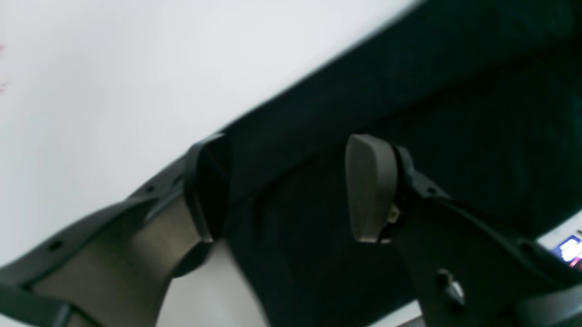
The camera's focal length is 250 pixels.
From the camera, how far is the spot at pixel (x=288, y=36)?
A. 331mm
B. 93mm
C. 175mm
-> C. 175mm
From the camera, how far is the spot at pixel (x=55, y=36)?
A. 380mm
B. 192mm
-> B. 192mm
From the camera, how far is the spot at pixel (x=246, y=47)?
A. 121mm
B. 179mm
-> B. 179mm
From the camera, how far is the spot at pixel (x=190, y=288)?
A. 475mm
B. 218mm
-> B. 218mm
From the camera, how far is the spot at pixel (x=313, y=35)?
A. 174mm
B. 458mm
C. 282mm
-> A. 174mm
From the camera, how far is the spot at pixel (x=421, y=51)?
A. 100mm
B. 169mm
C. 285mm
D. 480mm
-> B. 169mm
